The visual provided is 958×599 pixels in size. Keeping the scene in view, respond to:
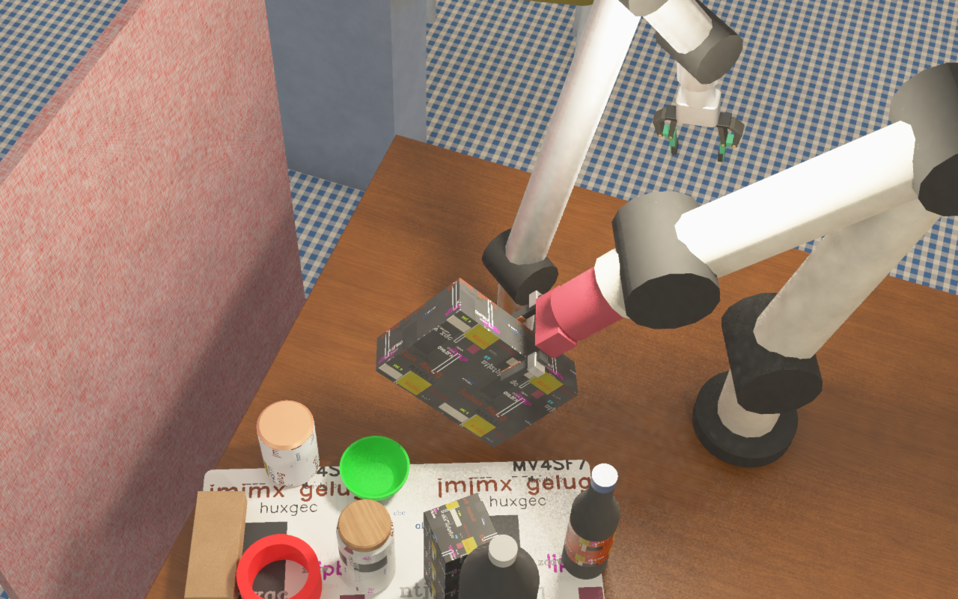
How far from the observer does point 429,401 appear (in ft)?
5.25

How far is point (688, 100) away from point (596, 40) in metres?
0.25

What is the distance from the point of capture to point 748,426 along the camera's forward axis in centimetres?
168.8

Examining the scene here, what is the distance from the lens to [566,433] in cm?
174.4

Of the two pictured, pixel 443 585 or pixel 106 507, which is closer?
pixel 443 585

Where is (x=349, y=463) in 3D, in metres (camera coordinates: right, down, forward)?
(-0.175, 0.221, 1.682)

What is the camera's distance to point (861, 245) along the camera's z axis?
4.556 ft

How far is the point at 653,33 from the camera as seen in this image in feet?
10.49

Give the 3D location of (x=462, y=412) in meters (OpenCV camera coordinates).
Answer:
(-0.021, 0.146, 1.615)

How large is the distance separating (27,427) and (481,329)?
615 millimetres

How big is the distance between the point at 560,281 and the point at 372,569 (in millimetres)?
576

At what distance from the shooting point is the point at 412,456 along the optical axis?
5.625ft

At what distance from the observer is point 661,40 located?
1.53 m

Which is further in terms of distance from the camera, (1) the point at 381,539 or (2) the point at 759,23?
(2) the point at 759,23

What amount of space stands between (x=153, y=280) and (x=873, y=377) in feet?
3.51

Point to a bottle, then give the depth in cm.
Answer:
(592, 525), 149.8 cm

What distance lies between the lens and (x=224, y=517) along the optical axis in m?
1.61

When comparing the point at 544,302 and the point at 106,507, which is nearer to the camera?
the point at 544,302
